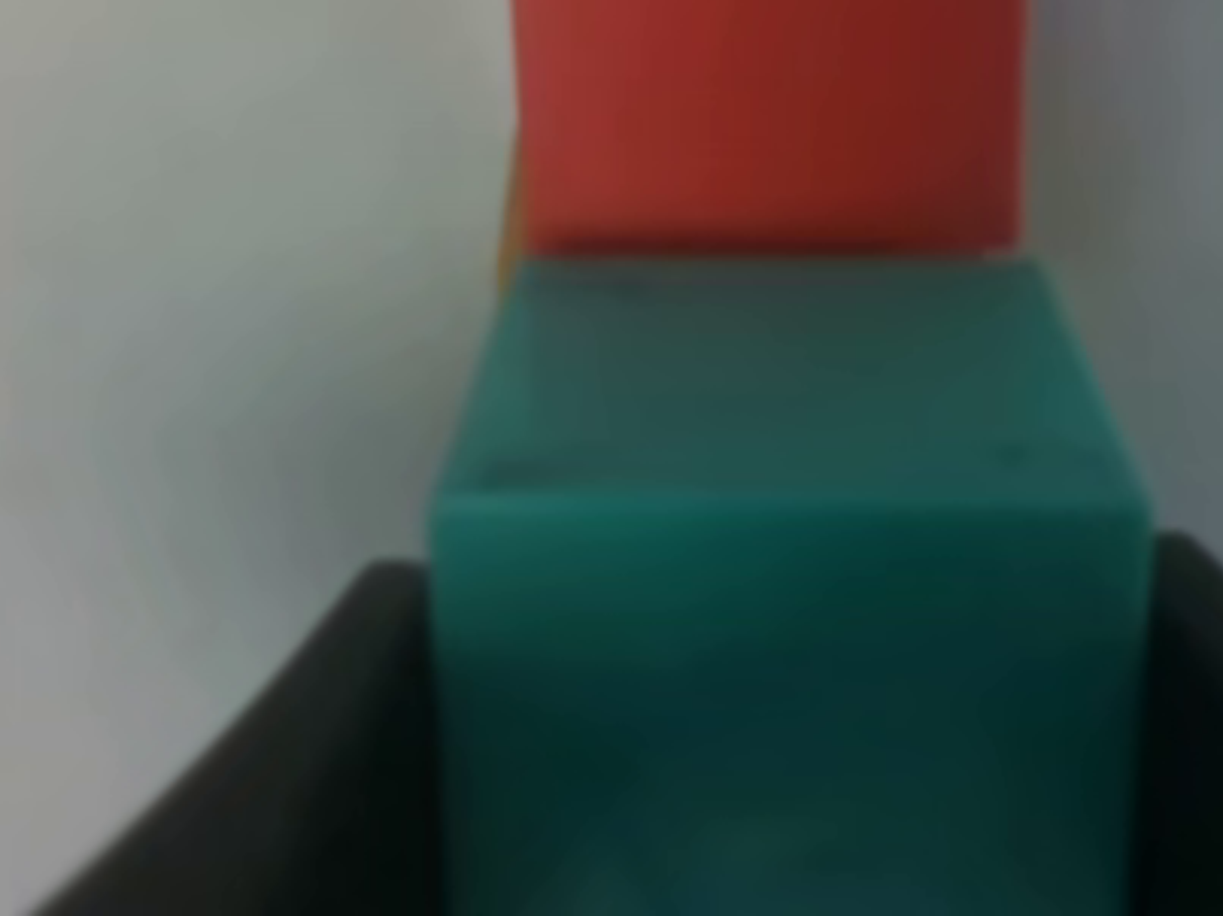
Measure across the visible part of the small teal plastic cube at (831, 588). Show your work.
True size: about 4.6 cm
Edges: (432, 588), (1148, 588)
Size in pixels = 1148 - 432 = 716 px
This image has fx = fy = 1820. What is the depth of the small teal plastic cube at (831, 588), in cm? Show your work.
Depth = focal length * true size / size in pixels = 1820 * 4.6 / 716 = 11.7 cm
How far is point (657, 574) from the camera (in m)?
0.118
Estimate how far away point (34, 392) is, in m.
0.181
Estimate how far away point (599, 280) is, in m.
0.143
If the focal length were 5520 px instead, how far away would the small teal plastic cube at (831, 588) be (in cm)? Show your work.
Depth = focal length * true size / size in pixels = 5520 * 4.6 / 716 = 35.5 cm
